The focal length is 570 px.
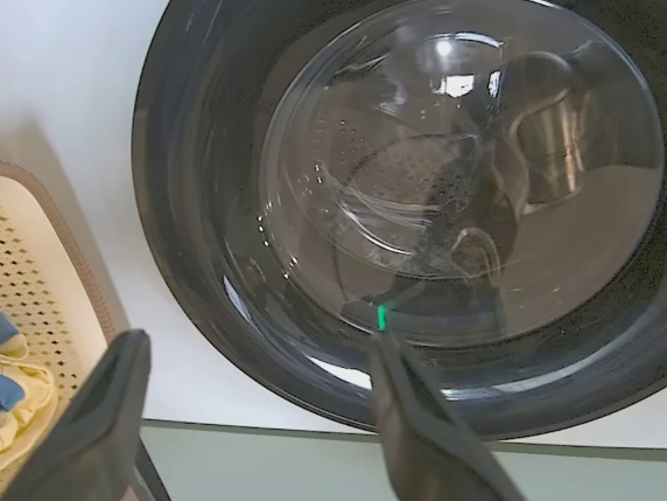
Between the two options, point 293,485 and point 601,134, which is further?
point 293,485

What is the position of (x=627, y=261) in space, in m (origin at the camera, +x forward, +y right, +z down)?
(0.485, 0.234, 0.009)

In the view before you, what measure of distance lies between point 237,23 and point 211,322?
0.268 metres

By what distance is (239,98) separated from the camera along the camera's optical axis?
0.428 m

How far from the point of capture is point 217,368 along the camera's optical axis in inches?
24.81

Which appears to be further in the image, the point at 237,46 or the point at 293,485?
the point at 293,485

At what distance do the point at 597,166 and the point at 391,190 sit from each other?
0.156m

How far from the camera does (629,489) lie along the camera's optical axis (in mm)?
625

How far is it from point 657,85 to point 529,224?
0.447 ft

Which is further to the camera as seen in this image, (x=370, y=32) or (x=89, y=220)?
(x=89, y=220)

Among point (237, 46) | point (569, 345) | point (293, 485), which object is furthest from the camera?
point (293, 485)

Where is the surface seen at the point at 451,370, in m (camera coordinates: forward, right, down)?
(0.555, 0.110, 0.114)

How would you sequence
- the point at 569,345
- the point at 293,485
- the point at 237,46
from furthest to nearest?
the point at 293,485 > the point at 569,345 > the point at 237,46

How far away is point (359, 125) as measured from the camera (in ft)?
1.536

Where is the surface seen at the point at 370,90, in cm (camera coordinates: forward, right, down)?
(44.7, 2.7, -12.1)

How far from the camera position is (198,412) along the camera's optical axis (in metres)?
0.686

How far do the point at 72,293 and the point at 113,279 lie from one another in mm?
49

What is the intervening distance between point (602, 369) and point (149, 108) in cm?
42.6

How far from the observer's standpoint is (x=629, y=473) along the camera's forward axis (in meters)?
0.610

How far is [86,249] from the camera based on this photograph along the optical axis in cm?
56.5

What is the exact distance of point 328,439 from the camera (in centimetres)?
66.5

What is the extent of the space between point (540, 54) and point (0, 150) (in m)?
0.468

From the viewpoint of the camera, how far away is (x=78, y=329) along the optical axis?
563 mm
